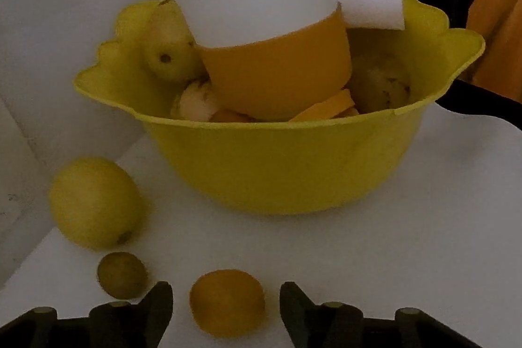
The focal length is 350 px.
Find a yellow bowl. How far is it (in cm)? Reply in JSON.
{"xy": [256, 167], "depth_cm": 14.4}
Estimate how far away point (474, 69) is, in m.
0.381
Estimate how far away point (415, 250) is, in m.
0.176
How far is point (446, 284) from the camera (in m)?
0.160
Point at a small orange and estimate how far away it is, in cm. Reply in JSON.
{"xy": [227, 300], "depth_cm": 15.2}
